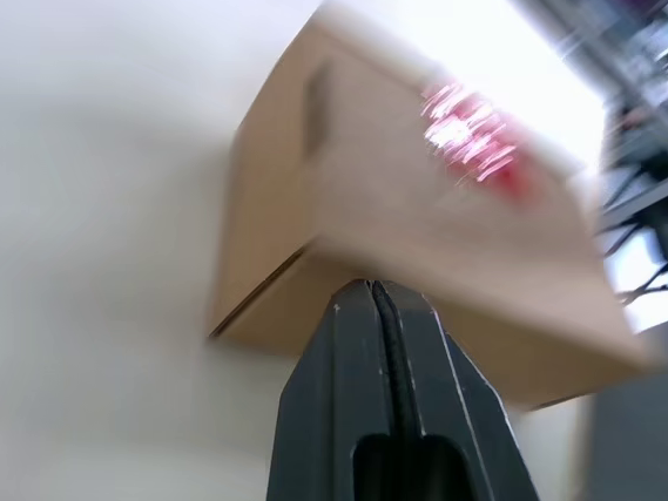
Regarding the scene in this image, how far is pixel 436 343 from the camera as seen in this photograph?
0.223 feet

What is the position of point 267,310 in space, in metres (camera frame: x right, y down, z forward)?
(-0.016, 0.015, 0.112)

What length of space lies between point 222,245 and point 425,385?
0.104 meters

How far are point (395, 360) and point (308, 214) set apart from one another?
1.64 inches

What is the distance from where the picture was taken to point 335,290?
0.337ft

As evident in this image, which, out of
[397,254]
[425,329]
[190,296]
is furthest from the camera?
[190,296]

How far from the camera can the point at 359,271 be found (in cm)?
9.8

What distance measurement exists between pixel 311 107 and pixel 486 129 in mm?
77

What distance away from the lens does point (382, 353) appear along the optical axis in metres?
0.067

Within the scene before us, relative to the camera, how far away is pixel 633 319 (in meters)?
0.153

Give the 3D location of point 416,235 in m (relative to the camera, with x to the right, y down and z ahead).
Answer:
(0.020, -0.004, 0.112)

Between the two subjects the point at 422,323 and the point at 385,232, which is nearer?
the point at 422,323

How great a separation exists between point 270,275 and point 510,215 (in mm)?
84

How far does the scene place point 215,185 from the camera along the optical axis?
0.166m

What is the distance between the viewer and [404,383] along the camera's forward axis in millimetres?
63

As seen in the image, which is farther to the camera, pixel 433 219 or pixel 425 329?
pixel 433 219

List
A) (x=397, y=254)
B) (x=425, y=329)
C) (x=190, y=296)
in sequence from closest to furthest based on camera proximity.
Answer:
(x=425, y=329) < (x=397, y=254) < (x=190, y=296)

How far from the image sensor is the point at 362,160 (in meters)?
0.121

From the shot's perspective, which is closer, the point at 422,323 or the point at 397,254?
the point at 422,323

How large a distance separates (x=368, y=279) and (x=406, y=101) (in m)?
0.080

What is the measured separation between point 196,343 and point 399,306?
0.077 m

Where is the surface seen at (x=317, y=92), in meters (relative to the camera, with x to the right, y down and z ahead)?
(-0.005, -0.045, 0.132)

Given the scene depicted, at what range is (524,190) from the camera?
6.35 inches
